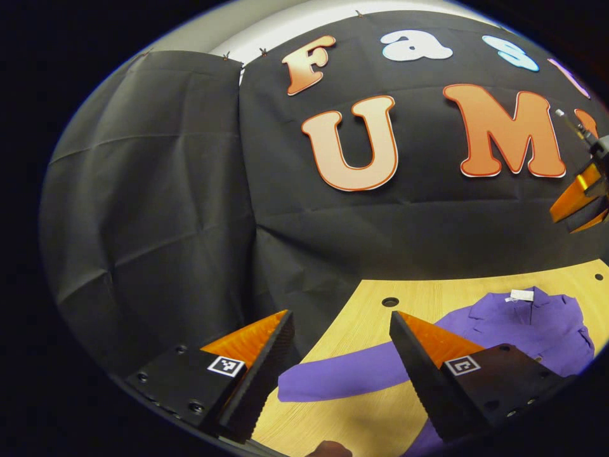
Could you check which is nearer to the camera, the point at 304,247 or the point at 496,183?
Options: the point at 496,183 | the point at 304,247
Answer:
the point at 496,183
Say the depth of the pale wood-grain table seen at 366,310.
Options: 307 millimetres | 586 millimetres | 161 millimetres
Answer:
586 millimetres
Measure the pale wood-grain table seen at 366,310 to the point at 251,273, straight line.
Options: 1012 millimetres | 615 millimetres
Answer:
615 millimetres
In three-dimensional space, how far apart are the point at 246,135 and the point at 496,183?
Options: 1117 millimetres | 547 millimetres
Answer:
1117 millimetres
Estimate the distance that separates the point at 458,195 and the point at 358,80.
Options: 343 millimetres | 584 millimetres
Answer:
584 millimetres
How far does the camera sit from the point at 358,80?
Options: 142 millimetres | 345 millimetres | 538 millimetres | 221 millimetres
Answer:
538 millimetres
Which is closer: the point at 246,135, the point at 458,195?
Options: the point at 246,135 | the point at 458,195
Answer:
the point at 458,195
